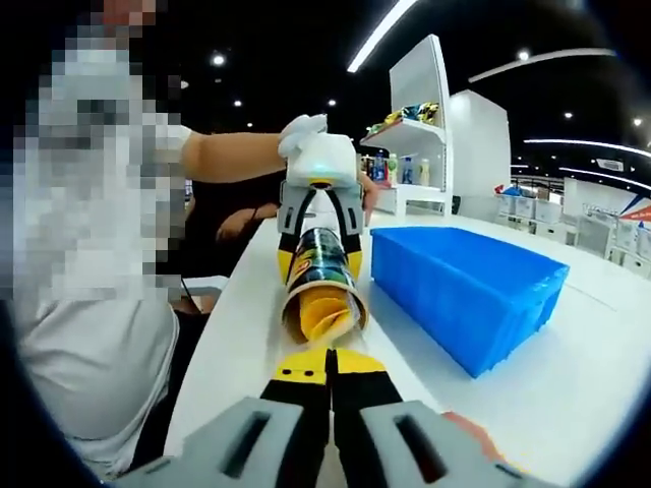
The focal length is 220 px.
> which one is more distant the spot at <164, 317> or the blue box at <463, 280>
spot at <164, 317>
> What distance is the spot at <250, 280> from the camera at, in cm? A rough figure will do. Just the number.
30
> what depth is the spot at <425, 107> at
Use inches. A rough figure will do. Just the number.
40
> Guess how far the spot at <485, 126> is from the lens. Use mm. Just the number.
2174
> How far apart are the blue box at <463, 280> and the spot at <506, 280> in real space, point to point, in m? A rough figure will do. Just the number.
0.16
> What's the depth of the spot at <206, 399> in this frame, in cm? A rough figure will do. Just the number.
10
